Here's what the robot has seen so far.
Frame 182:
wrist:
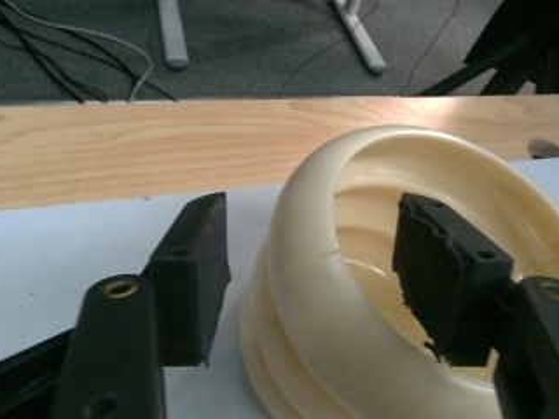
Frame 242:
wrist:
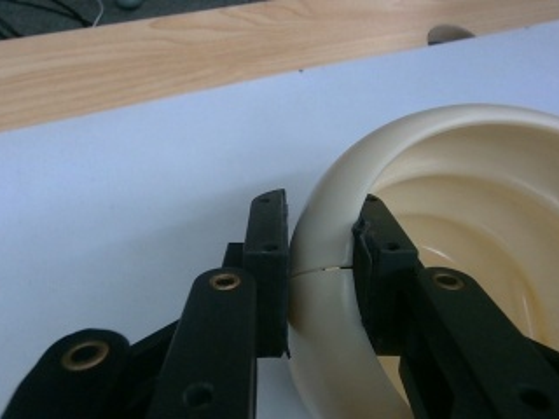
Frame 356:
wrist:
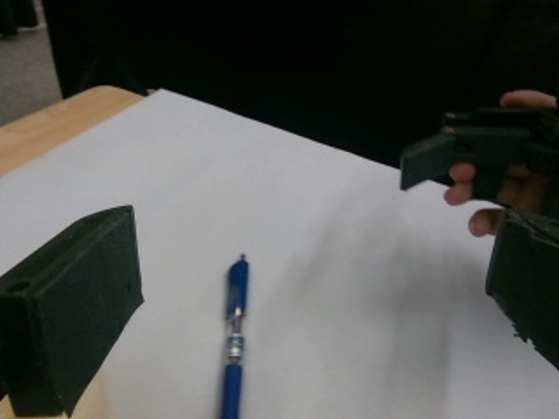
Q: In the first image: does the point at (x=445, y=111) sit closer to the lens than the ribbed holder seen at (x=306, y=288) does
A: no
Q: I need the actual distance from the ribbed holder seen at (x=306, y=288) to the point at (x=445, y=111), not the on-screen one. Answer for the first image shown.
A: 314 millimeters
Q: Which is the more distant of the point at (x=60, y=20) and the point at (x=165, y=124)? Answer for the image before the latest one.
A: the point at (x=60, y=20)
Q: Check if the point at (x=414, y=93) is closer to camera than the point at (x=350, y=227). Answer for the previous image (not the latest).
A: no
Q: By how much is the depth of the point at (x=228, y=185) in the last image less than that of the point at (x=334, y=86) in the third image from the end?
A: 988 millimeters
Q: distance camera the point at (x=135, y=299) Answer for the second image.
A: 176 millimeters
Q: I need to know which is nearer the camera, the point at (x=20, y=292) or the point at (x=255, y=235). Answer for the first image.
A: the point at (x=20, y=292)
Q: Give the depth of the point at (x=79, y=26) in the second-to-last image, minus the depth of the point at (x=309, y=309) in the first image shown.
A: 1026 millimeters
